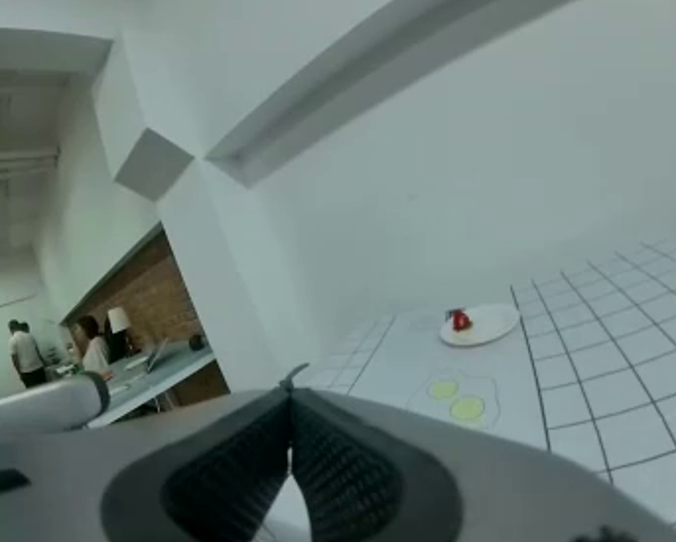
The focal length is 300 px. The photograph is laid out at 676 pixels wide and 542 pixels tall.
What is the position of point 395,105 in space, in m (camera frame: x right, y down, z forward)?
(0.170, -0.453, 0.753)

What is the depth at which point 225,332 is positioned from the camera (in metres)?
1.125

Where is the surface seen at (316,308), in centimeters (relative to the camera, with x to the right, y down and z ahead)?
(-7.9, 14.0, 110.5)

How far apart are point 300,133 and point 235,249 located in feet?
1.491

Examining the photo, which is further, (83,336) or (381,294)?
(83,336)

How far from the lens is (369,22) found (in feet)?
1.903

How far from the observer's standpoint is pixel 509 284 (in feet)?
2.544

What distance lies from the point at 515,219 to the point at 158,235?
1.711m

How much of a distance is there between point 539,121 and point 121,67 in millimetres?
1370

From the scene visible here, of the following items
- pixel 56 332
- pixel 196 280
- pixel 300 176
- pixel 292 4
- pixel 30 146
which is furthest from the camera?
pixel 56 332

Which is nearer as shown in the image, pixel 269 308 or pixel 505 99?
pixel 505 99

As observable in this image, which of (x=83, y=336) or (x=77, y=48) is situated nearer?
(x=77, y=48)

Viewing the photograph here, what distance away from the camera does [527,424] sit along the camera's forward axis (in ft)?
0.963

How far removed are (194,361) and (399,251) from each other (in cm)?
102.2

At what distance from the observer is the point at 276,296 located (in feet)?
3.497

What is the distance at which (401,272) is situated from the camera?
91.3 cm

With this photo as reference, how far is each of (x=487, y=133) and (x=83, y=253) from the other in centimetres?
283.8

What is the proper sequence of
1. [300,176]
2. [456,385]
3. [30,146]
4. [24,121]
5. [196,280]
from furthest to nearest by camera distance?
[30,146]
[24,121]
[196,280]
[300,176]
[456,385]

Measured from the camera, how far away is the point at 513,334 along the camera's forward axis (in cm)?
49.3

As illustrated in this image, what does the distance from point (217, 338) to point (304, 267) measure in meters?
0.487

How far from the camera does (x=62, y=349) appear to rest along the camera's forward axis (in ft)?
10.911

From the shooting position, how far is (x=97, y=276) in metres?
1.936

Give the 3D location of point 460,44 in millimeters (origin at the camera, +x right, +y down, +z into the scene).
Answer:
(333, -562, 619)
